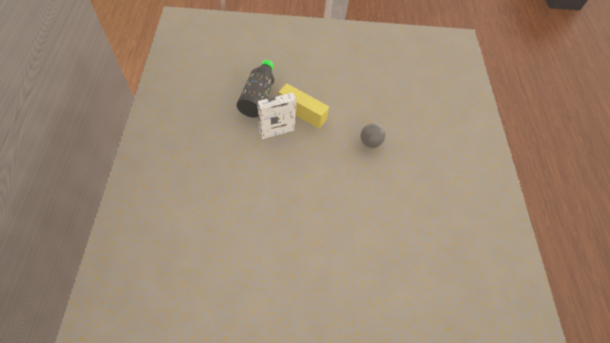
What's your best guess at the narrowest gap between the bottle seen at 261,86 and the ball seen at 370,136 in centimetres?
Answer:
23.4 cm
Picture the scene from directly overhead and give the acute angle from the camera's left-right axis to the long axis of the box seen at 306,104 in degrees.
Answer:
33 degrees
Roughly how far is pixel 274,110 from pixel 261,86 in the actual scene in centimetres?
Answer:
11.2 cm
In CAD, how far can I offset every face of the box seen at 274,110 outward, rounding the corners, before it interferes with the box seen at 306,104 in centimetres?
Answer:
2.7 cm
